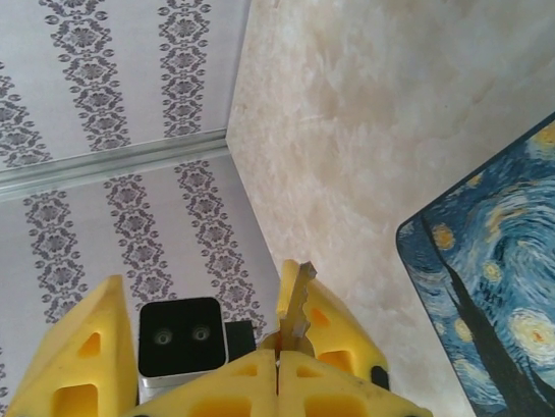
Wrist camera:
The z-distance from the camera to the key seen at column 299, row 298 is 0.11 m.
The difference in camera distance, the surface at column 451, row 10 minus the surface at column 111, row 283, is 0.14 m.
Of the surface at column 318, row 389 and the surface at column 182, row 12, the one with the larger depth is the surface at column 182, row 12.
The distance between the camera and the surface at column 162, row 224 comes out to 0.74 m.
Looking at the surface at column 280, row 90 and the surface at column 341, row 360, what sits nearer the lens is the surface at column 341, row 360.
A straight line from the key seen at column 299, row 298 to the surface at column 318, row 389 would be 0.04 m long.
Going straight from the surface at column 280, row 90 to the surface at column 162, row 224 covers 0.37 m.
